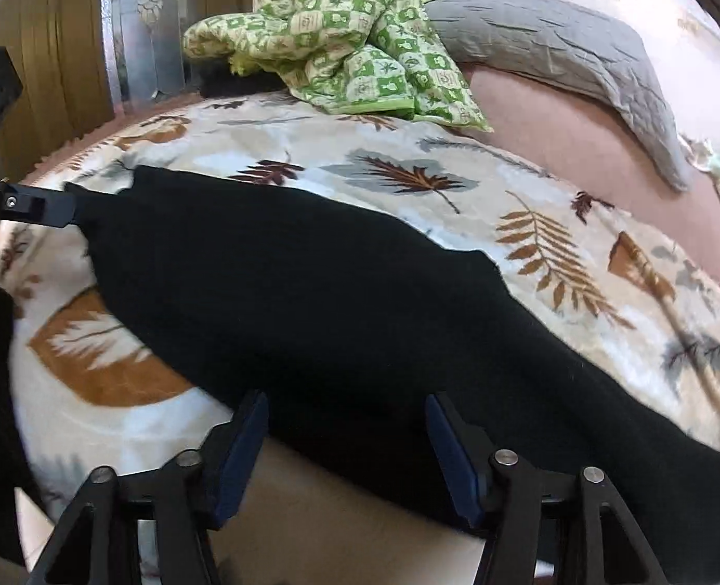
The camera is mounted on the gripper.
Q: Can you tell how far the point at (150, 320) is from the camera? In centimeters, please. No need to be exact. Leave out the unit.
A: 15
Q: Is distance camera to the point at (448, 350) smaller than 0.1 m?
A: No
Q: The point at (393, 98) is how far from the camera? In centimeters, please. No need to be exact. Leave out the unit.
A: 44
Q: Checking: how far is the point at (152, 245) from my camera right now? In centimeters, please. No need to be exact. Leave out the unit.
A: 17
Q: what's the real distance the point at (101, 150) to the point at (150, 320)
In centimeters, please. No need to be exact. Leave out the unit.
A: 45
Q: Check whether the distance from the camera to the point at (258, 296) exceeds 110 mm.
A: Yes
